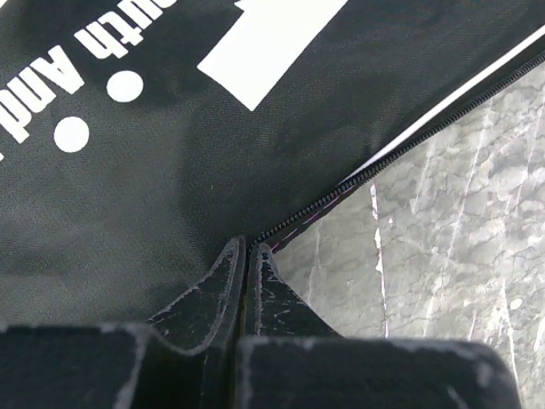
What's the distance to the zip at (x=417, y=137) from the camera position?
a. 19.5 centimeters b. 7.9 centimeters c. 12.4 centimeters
a. 19.5 centimeters
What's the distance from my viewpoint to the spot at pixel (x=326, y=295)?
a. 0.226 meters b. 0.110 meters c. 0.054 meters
a. 0.226 meters
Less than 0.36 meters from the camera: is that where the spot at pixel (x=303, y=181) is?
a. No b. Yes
b. Yes
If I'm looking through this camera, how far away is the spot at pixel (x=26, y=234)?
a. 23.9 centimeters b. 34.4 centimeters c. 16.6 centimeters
c. 16.6 centimeters
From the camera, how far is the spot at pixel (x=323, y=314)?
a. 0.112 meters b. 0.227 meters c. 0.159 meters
b. 0.227 meters
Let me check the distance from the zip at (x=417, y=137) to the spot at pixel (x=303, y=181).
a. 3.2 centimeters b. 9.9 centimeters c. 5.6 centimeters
c. 5.6 centimeters
